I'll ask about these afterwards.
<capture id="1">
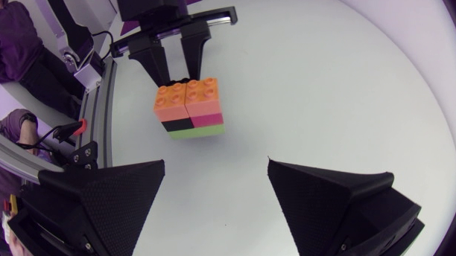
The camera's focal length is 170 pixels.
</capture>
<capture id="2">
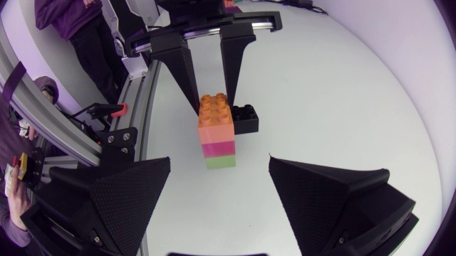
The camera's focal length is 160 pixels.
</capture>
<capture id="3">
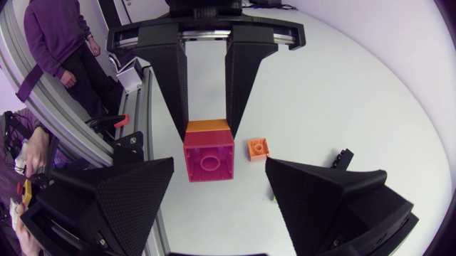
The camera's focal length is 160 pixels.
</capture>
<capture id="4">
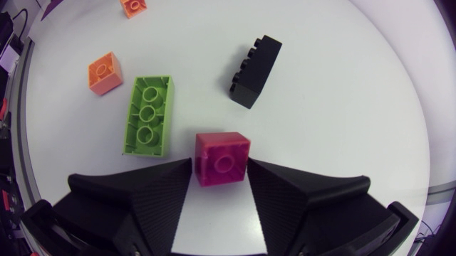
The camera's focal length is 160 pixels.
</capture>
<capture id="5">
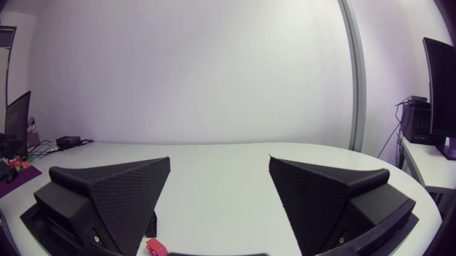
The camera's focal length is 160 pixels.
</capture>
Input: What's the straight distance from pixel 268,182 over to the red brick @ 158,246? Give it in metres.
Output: They're about 0.332 m apart.
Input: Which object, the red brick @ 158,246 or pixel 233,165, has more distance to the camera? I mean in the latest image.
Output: That would be pixel 233,165.
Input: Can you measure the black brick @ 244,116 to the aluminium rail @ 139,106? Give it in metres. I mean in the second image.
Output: It comes to 0.228 m.
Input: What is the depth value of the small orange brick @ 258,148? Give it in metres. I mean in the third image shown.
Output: It's roughly 0.263 m from the lens.
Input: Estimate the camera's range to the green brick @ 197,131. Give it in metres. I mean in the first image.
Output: That's 0.179 m.
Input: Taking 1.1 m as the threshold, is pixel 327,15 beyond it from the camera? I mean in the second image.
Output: no
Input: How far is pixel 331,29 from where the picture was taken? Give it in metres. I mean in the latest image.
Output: Close to 0.656 m.
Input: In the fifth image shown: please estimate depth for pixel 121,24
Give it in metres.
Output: About 0.727 m from the camera.
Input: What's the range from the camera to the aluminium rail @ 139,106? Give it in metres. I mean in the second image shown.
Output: The camera is 0.300 m from the aluminium rail @ 139,106.
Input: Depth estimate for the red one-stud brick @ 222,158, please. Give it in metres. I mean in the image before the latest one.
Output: Approximately 0.121 m.
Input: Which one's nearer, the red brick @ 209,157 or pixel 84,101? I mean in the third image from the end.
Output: Should be the red brick @ 209,157.
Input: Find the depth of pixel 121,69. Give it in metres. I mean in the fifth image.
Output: That's 0.781 m.
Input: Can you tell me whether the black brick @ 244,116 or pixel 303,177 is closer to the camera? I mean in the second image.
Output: Should be pixel 303,177.
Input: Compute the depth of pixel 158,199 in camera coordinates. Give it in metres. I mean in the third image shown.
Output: I'd say 0.087 m.
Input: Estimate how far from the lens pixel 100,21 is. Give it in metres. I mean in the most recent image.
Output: Looks like 0.724 m.
